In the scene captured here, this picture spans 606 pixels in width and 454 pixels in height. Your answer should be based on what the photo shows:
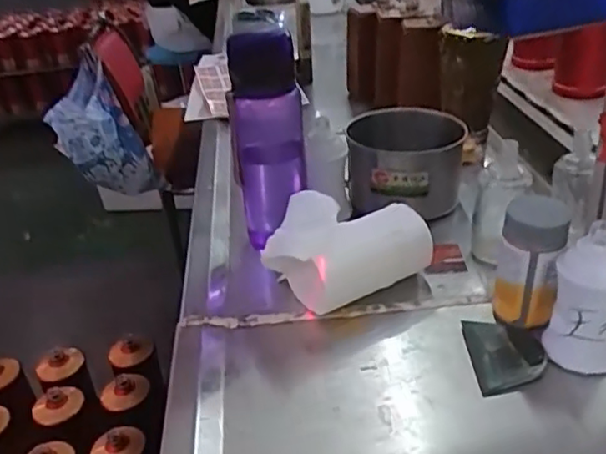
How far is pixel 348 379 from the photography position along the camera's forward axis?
0.53 m

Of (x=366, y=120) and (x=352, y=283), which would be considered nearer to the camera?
(x=352, y=283)

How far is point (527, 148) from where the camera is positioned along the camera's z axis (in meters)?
0.92

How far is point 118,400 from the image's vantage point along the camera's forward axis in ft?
3.60

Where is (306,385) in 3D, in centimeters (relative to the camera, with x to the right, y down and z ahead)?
(0.3, 13.2, 52.9)

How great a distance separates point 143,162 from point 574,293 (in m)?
1.08

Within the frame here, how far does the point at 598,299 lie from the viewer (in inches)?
19.08

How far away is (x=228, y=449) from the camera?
467mm

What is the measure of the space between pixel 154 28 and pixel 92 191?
2.220 feet

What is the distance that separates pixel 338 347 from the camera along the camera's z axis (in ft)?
1.84

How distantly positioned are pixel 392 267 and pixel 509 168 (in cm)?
14.6

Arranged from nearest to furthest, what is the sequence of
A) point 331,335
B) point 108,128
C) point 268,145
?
point 331,335
point 268,145
point 108,128

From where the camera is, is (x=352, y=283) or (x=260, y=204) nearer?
(x=352, y=283)

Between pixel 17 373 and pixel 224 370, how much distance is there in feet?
2.67

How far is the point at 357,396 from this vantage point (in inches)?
19.82

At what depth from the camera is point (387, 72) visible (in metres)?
1.08

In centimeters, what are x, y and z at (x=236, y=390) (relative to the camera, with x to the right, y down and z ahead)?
(-5.6, 13.8, 54.0)

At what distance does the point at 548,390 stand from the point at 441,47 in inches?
21.88

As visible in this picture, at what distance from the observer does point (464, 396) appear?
492 mm

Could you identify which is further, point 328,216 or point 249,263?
point 249,263

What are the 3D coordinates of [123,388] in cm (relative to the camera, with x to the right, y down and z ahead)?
(-31.4, 28.4, 112.0)

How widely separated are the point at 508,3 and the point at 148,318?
1.64 meters

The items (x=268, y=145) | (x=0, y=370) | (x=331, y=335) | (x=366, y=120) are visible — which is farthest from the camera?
(x=0, y=370)
